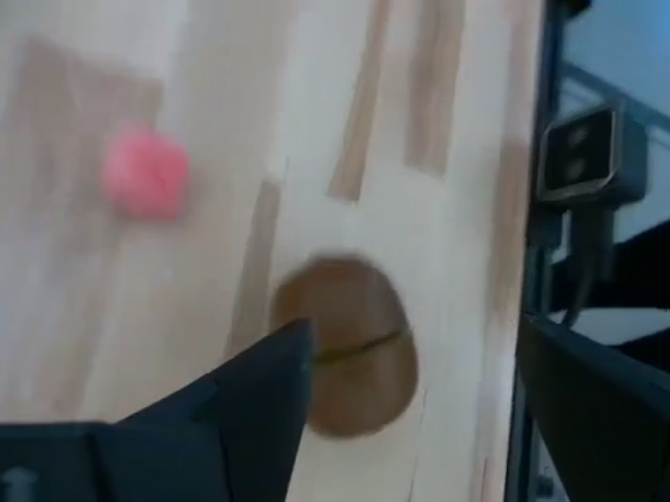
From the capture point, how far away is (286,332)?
0.312 feet

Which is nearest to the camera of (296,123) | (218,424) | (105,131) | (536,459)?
(218,424)

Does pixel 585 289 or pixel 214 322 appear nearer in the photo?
pixel 214 322

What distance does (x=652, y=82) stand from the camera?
1.517 metres

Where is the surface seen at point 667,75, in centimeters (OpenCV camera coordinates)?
(122.3, -64.6, 156.3)

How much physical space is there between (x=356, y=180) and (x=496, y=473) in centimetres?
15.5

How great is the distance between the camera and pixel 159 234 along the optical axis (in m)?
0.174

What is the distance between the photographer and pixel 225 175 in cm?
18.6

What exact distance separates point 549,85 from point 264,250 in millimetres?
200

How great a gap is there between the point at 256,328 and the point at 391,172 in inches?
3.74

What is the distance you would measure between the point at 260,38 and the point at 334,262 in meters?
0.108

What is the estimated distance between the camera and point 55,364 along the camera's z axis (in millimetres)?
157

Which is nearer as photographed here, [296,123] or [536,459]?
[296,123]

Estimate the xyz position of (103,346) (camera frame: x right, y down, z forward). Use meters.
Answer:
(-0.080, 0.033, 0.162)

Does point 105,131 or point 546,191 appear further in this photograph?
point 546,191

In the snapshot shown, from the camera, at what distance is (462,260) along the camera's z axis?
221mm

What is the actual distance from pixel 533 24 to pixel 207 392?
0.942 feet

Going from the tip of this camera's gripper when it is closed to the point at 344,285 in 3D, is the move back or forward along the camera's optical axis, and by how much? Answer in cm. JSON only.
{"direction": "forward", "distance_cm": 4.9}

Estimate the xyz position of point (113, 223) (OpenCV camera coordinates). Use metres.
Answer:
(-0.079, -0.010, 0.169)

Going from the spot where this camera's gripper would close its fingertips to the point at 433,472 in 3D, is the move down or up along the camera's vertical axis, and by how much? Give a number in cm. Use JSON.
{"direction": "down", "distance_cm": 8.0}

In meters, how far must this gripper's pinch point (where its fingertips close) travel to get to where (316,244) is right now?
0.094

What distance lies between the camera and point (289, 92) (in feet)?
0.659

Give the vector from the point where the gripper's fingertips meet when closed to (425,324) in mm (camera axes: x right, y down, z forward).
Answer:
(24, 14, 100)

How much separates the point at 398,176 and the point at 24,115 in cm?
14.7

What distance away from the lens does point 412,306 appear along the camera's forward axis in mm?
208

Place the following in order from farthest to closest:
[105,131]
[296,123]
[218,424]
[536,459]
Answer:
1. [536,459]
2. [296,123]
3. [105,131]
4. [218,424]

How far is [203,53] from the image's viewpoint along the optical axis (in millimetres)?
190
